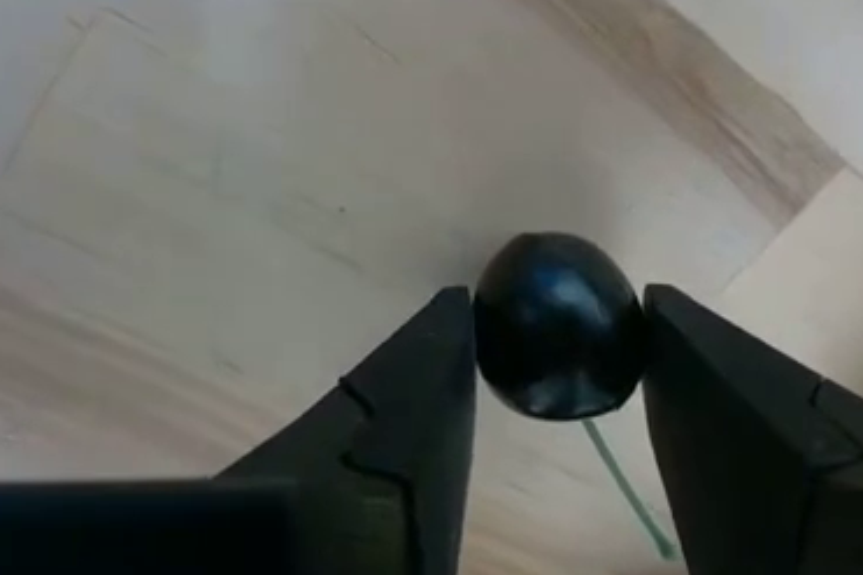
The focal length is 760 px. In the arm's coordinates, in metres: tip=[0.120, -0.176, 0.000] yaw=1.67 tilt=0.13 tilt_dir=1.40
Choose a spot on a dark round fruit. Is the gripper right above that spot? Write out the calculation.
Dark round fruit: pixel (554, 324)
Where the gripper would land: (575, 329)
Error right in the image ≈ -0.005 m
Error up in the image ≈ 0.006 m
Image right, in the arm's axes = (cos(yaw), sin(yaw)) = (cos(1.67), sin(1.67)) = (-0.099, 0.995)
Image up, in the arm's axes = (-sin(yaw), cos(yaw)) = (-0.995, -0.099)
Move = error right * image right + error up * image up = -0.005 * (-0.099, 0.995) + 0.006 * (-0.995, -0.099) = (-0.005, -0.006) m
Target = tip + move = (0.120, -0.176) + (-0.005, -0.006) = (0.115, -0.182) m
Length of the move = sqrt((-0.005)^2 + (-0.006)^2) = 0.008 m
Lined up (within 0.02 m)? 0.008 < 0.02, so yes
